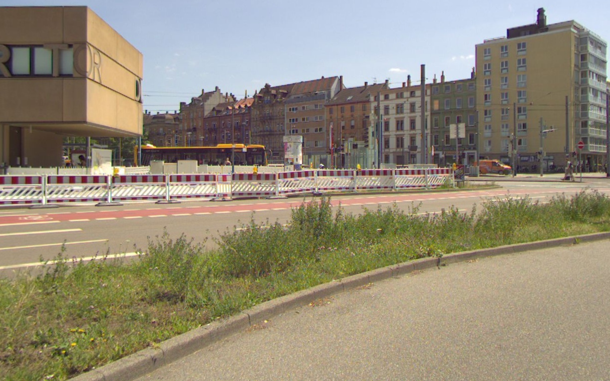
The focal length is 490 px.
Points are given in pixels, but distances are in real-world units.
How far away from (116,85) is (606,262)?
22.3m

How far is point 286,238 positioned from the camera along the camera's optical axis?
6212mm

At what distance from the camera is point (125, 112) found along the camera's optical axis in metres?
25.5

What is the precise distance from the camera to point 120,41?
80.6ft

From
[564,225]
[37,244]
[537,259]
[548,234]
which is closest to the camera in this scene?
[537,259]

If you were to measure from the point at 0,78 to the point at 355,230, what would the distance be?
17973 millimetres

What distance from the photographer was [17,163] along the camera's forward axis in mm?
21180

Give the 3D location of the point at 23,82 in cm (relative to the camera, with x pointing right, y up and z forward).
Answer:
(-1163, 426, 1922)

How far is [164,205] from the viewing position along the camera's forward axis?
15.5 metres

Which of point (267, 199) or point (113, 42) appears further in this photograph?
point (113, 42)

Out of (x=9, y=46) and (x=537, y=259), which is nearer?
(x=537, y=259)

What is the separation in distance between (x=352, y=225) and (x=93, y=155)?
18199 mm

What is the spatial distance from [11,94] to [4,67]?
1193 mm

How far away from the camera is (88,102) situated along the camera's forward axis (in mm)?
20145

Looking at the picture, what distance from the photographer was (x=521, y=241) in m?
8.60

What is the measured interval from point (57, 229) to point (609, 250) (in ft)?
33.7

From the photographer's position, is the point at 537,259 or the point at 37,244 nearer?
the point at 537,259

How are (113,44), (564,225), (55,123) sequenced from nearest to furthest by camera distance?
(564,225) → (55,123) → (113,44)

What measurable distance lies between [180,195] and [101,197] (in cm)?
310

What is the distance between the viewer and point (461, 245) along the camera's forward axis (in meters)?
7.91

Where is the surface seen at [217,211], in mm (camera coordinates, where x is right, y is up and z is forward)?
(-2514, -566, 13954)

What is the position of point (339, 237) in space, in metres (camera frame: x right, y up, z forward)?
(0.55, -0.72, 8.13)

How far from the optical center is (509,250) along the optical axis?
8.25 m
